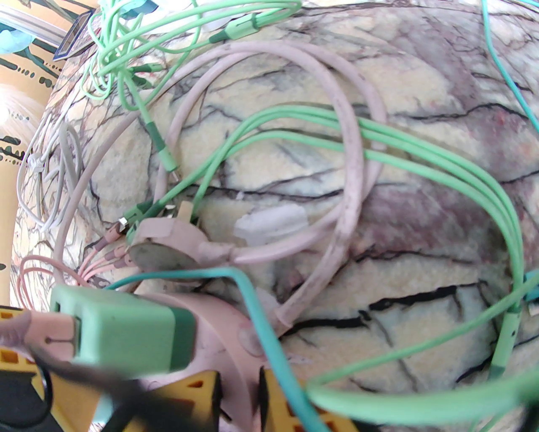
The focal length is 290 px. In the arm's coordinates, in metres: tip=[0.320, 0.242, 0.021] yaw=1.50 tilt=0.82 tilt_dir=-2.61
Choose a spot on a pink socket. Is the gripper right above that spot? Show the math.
Pink socket: pixel (218, 333)
Going straight down, the gripper lands at: (267, 349)
Gap right in the image ≈ -0.015 m
Gap up in the image ≈ 0.007 m
Image right, in the arm's axes = (cos(yaw), sin(yaw)) = (cos(1.50), sin(1.50)) = (0.071, 0.997)
Image up, in the arm's axes = (-sin(yaw), cos(yaw)) = (-0.997, 0.071)
Move = gap right × image right + gap up × image up = -0.015 × (0.071, 0.997) + 0.007 × (-0.997, 0.071) = (-0.008, -0.014) m
Goal = tip + move = (0.320, 0.242) + (-0.008, -0.014) = (0.312, 0.228) m
Distance to move = √((-0.008)² + (-0.014)²) = 0.016 m
Lined up (within 0.02 m)? 0.016 < 0.02, so yes
